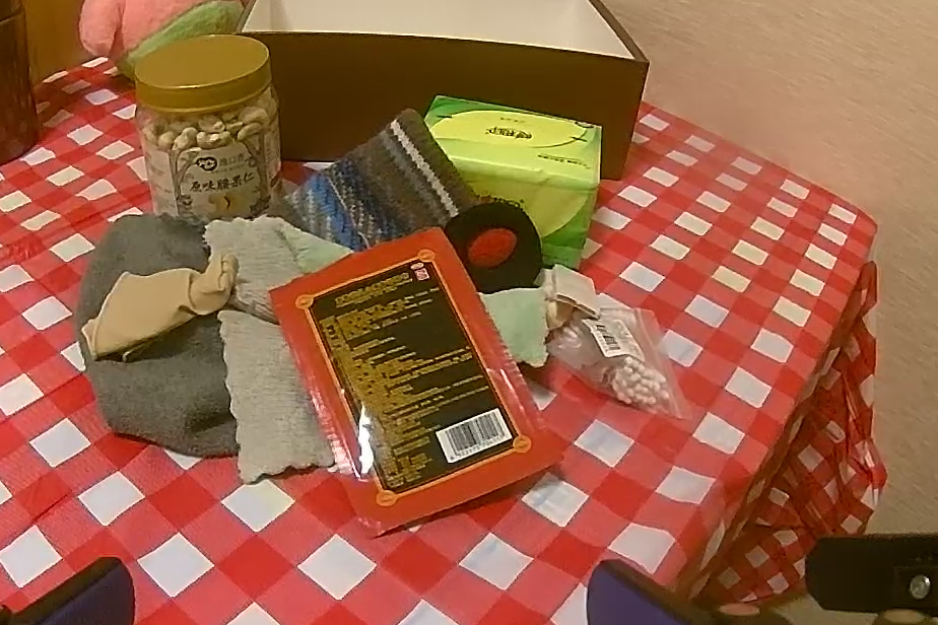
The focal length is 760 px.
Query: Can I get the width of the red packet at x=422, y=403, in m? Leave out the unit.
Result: 0.109
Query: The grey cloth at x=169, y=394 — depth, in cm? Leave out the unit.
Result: 40.3
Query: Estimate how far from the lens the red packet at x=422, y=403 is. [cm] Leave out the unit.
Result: 40.1
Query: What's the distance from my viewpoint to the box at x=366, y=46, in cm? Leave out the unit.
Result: 55.6
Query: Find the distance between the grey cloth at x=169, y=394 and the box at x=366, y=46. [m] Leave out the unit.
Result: 0.330
